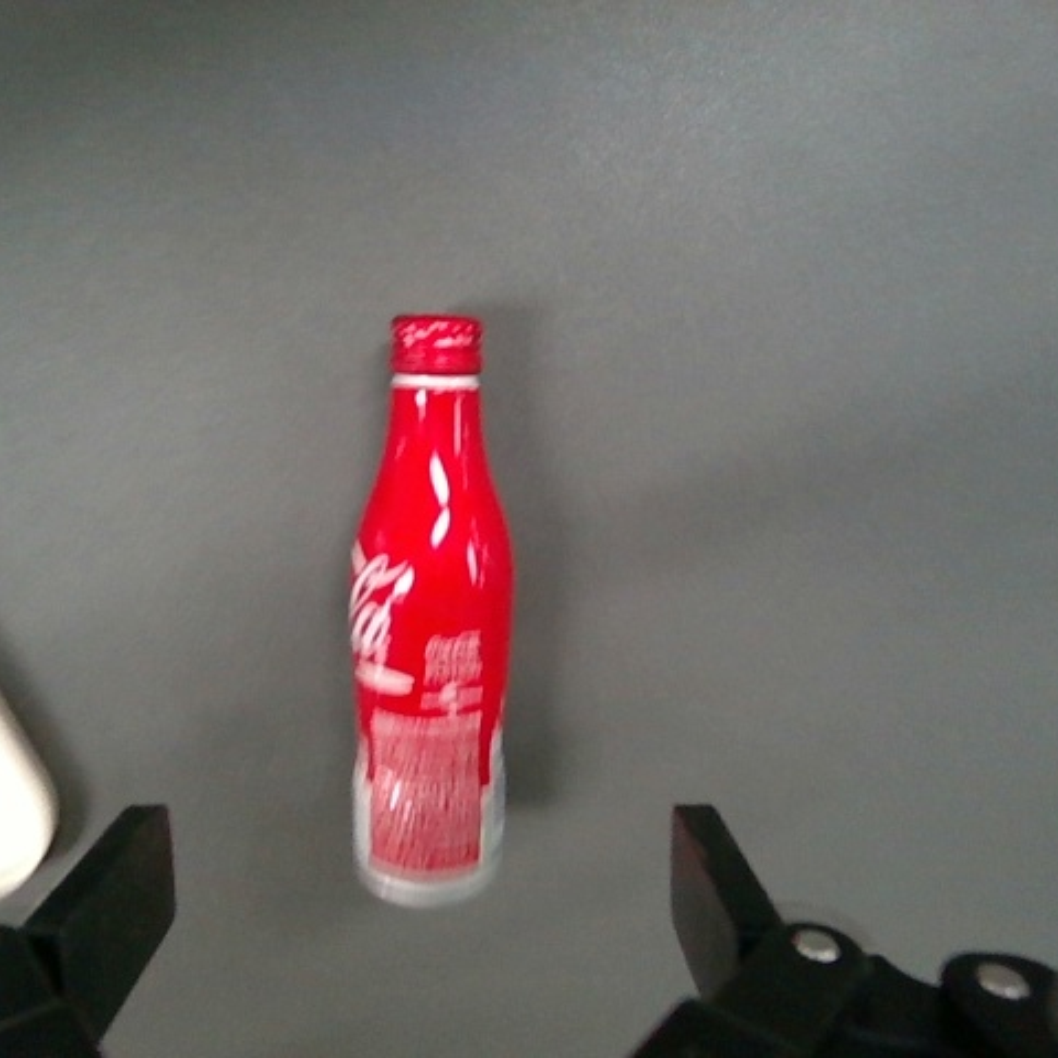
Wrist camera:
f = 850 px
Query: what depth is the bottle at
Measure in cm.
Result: 24.3
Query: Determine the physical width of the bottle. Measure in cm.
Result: 4.8
